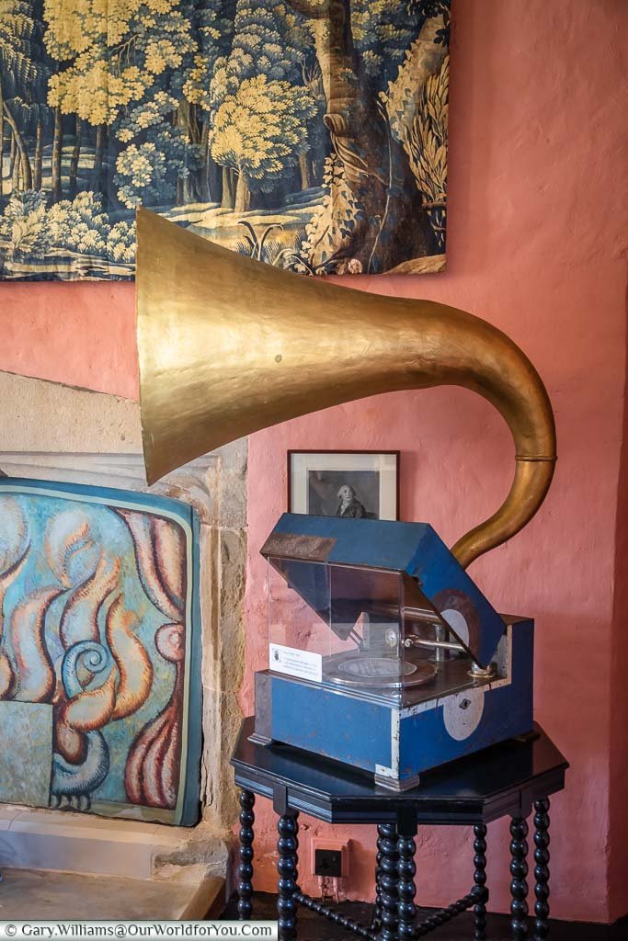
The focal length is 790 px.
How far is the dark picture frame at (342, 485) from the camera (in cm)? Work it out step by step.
Edges: (287, 484), (398, 485)
Real size: about 32.2 cm
Size in the image = sqrt((398 - 287)^2 + (485 - 484)^2) = 111 px
Depth = focal length * real size / size in the image = 790 * 32.2 / 111 = 229.2 cm
